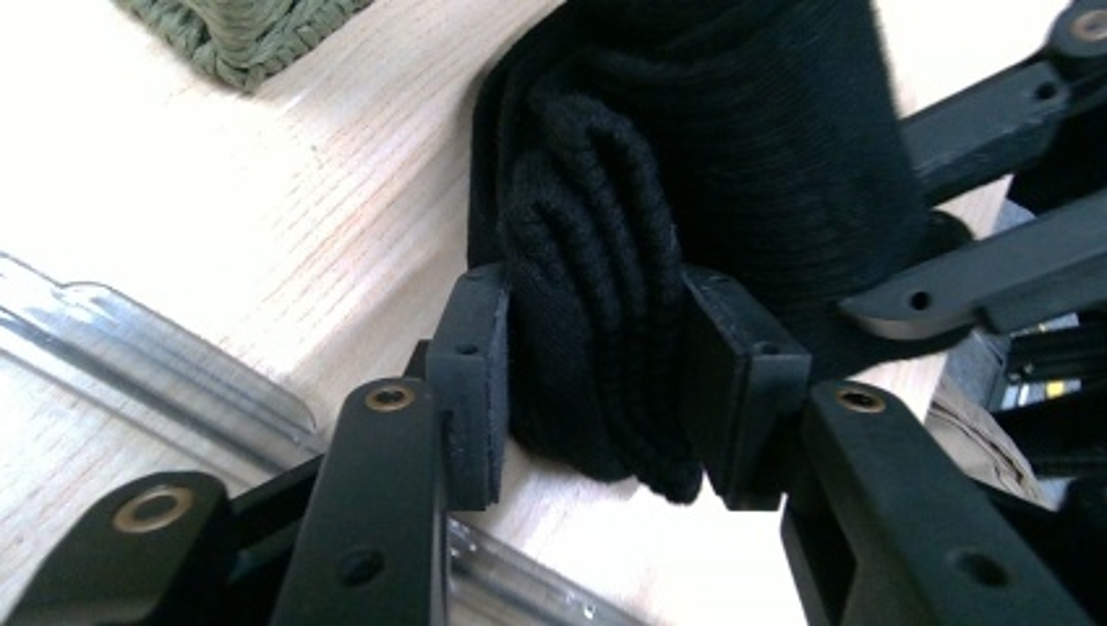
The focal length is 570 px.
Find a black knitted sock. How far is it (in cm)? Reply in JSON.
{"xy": [685, 121], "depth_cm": 7.8}
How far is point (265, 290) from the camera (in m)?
0.10
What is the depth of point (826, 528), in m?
0.07
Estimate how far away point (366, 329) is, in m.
0.11
